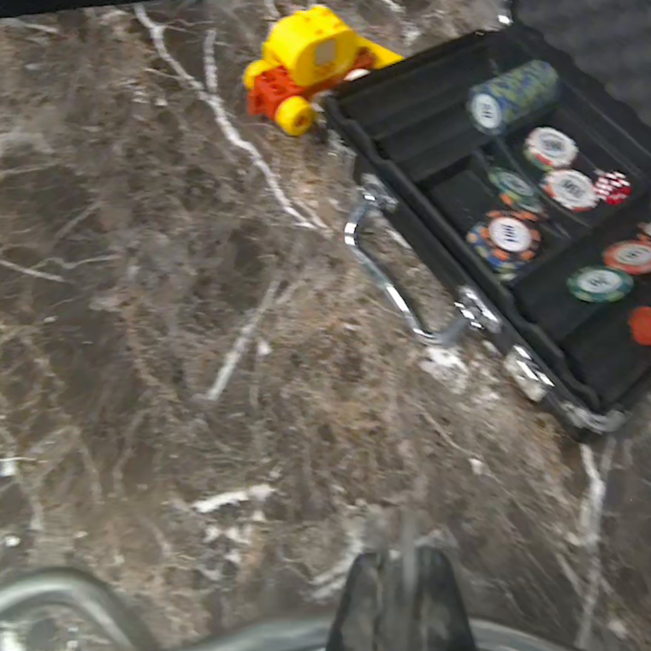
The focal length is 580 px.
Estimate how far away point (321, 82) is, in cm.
45.3
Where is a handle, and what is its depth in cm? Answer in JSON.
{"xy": [375, 199], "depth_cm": 39.3}
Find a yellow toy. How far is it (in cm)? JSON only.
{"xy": [311, 46], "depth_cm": 42.3}
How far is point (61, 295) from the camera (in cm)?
35.0
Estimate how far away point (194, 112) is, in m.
0.45
